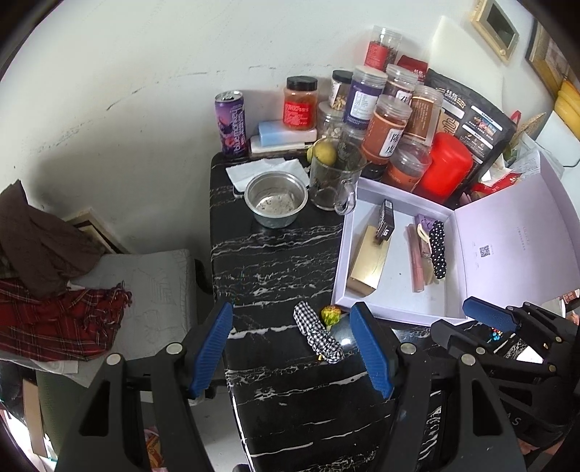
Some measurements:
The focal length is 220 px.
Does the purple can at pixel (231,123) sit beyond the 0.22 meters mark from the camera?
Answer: Yes
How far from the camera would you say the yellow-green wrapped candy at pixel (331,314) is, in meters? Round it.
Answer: 0.29 meters
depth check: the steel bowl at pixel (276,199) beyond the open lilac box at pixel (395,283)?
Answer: Yes
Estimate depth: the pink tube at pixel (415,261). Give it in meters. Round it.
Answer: 0.34 meters
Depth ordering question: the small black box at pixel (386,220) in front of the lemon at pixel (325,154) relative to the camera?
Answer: Yes
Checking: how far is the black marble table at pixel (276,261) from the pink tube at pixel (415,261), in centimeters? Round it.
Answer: 24 centimeters
